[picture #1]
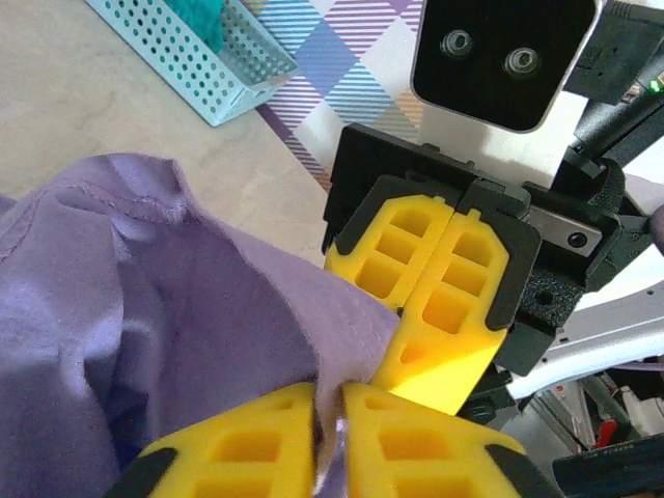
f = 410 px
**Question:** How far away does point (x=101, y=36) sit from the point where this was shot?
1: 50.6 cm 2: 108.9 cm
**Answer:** 1

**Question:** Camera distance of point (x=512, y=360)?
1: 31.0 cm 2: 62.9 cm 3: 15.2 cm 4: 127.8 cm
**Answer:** 3

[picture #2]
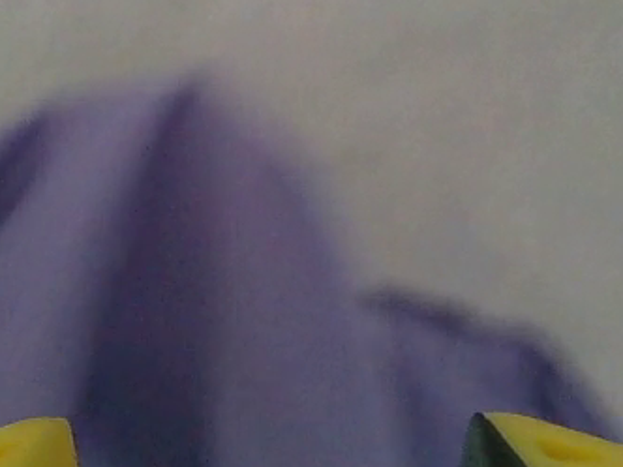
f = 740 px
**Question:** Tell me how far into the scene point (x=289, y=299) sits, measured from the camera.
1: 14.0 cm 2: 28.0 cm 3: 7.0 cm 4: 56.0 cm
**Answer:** 2

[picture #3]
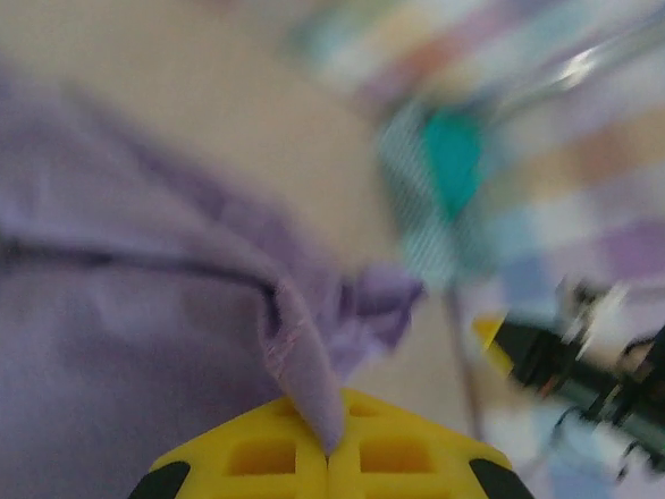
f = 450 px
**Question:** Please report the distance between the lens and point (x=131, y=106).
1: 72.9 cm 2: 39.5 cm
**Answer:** 2

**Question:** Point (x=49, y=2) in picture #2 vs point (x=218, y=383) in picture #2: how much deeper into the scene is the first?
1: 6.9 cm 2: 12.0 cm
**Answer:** 1

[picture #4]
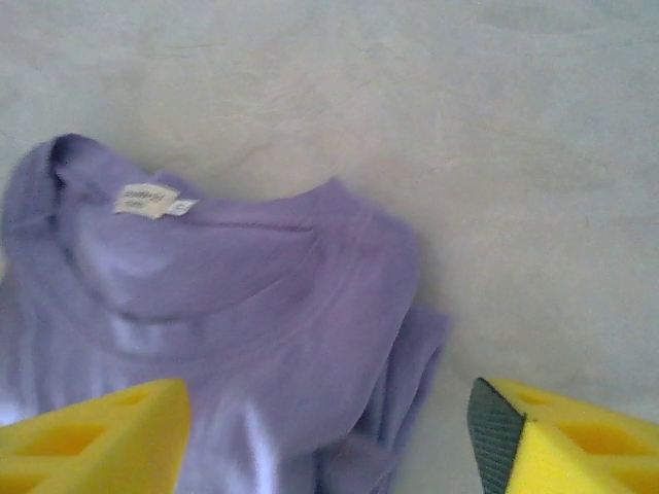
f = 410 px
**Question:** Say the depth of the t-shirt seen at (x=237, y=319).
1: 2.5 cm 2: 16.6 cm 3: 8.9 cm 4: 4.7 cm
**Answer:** 2

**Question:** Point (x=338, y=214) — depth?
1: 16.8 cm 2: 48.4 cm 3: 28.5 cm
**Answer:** 1

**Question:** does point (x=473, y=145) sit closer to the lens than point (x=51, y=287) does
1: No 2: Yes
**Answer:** 2

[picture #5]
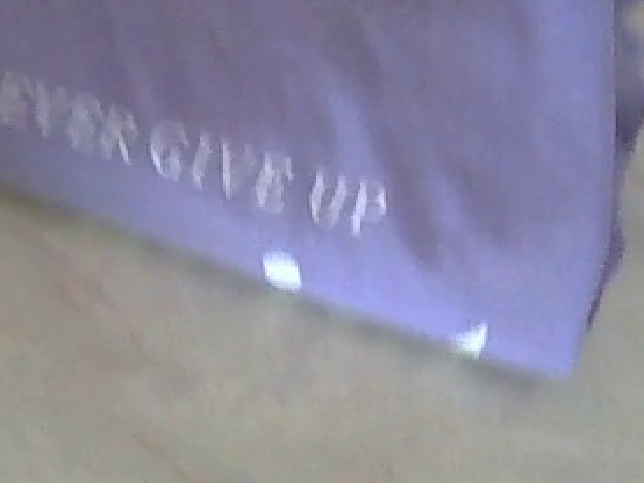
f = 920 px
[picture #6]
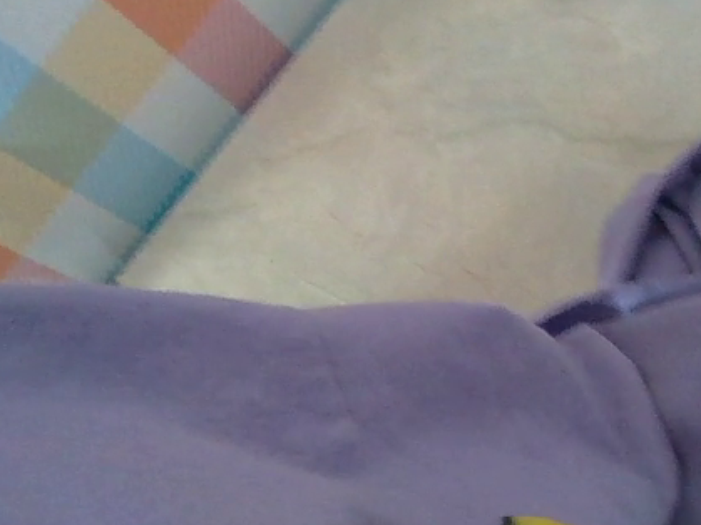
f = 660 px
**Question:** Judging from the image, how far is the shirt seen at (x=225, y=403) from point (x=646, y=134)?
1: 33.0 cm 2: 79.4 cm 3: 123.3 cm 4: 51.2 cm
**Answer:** 1

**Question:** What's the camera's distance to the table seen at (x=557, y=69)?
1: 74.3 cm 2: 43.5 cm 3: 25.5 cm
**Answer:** 2

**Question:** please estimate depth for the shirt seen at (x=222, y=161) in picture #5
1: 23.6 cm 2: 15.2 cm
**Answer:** 1

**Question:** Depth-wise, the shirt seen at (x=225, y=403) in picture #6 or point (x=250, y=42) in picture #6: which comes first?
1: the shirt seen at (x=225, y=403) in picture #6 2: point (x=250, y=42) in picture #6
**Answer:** 1

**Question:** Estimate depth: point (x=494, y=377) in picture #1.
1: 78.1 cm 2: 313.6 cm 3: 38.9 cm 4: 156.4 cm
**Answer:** 3

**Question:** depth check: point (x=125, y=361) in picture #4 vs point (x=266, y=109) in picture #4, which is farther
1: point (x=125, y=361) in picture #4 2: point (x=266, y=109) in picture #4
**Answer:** 2

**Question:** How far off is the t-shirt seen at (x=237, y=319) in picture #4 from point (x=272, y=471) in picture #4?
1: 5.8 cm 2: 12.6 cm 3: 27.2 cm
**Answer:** 1

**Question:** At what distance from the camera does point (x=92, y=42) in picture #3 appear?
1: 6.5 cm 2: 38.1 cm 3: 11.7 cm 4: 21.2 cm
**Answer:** 2

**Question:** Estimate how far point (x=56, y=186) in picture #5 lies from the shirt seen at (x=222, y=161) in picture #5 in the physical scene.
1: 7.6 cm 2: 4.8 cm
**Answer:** 2

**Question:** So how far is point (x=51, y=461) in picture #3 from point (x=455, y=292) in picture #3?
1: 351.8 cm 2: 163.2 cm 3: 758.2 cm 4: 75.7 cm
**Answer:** 4

